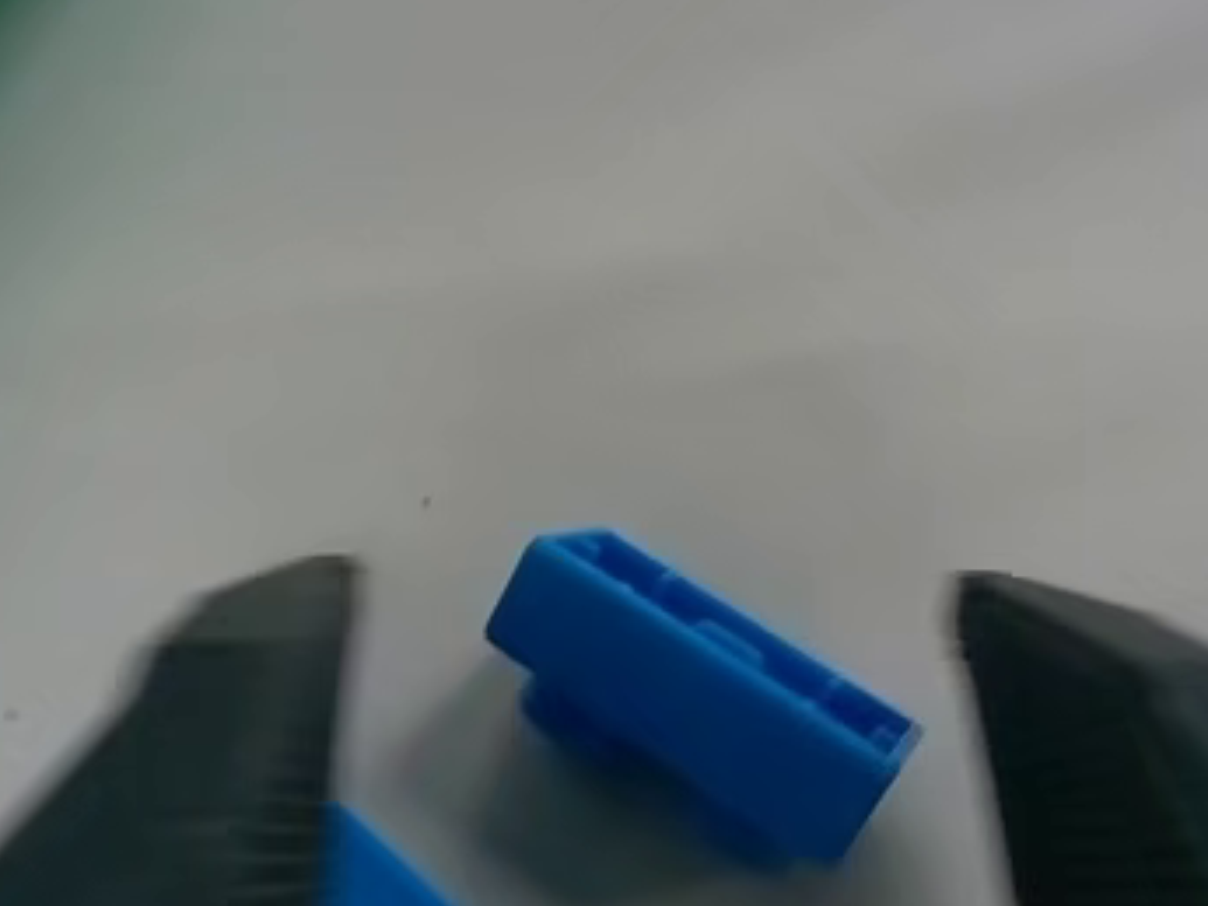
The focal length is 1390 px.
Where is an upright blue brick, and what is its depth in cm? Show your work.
Location: (698, 697)
Opposite edges: (505, 585), (870, 815)
Apparent size = √((870 - 505)² + (815 - 585)²) = 431 px
True size ≈ 3.3 cm
Distance from the camera = focal length × true size / apparent size = 1390 × 3.3 / 431 = 10.6 cm
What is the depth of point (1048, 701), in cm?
9.5
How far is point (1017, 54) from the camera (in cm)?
14.3
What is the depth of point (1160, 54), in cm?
14.1
